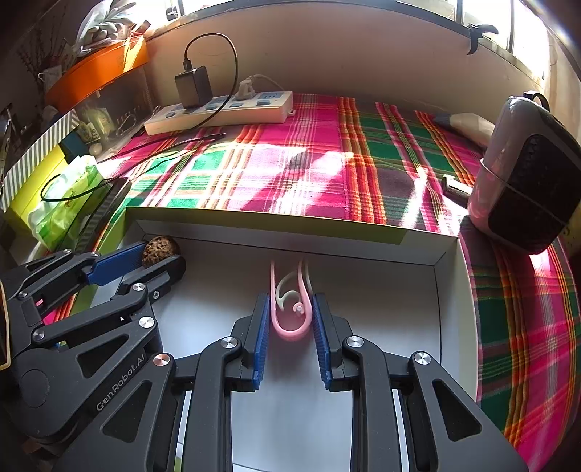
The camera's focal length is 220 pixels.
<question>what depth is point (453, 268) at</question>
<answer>Approx. 11.1 cm</answer>
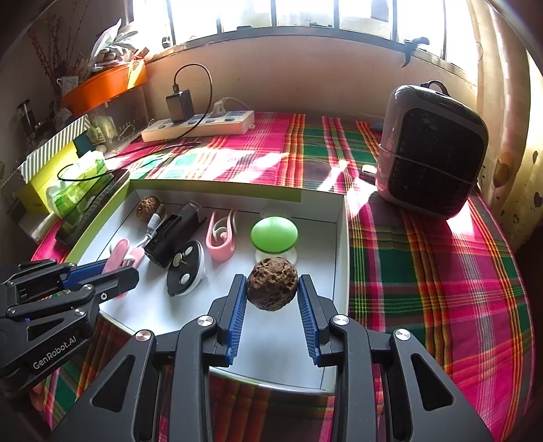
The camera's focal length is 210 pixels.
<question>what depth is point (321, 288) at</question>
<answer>Approx. 14.8 cm</answer>
